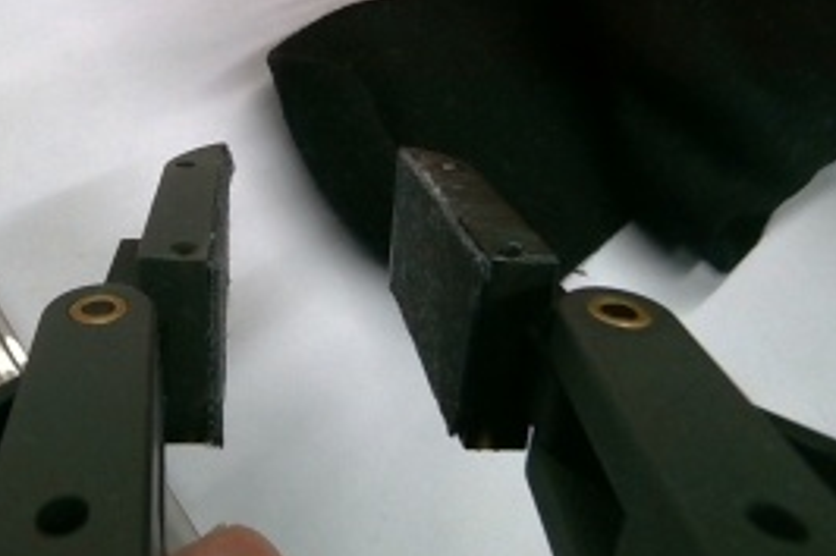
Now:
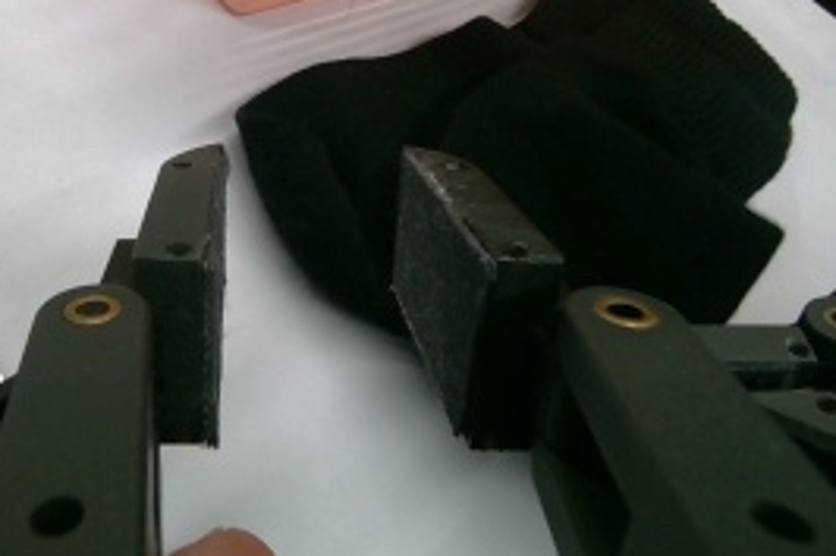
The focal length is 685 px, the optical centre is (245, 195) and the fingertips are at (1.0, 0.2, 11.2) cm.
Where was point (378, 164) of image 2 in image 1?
[419, 112]
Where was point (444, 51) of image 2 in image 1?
out of view
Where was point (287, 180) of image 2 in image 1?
[328, 128]
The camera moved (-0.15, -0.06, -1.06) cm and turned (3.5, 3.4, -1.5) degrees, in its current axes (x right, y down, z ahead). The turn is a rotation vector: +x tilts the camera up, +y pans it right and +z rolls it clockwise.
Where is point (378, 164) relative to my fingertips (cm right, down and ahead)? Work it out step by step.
In image 1: (419, 112)
Lens distortion: small
Without the rotation = (419, 112) rotated by (-3.5, -3.4, 1.5) degrees = (377, 159)
Shift in y = 159 − 164 = -5 px, too small to triangulate
Depth by eye ≈ 17.3 cm
Right of the camera = (x − centre x) × depth ÷ focal length = (378 − 245) × 17.3 ÷ 685 = 3.4 cm
Down from the camera = (y − centre y) × depth ÷ focal length = (164 − 195) × 17.3 ÷ 685 = -0.8 cm
Offset = (right, down, depth) − fingertips = (3.4, -0.8, 17.3) − (1.0, 0.2, 11.2) = (2.4, -1.0, 6.1) cm
If I closed now, would that point be between the fingertips? no
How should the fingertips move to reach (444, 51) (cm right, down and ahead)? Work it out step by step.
In image 1: out of view, so can't triangulate
Depth by eye ≈ 21.2 cm
Right of the camera = (x − centre x) × depth ÷ focal length = (444 − 245) × 21.2 ÷ 685 = 6.2 cm
Down from the camera = (y − centre y) × depth ÷ focal length = (51 − 195) × 21.2 ÷ 685 = -4.5 cm
Offset = (right, down, depth) − fingertips = (6.2, -4.5, 21.2) − (1.0, 0.2, 11.2) = (5.2, -4.7, 10.0) cm
If I closed now, would that point be between the fingertips? no
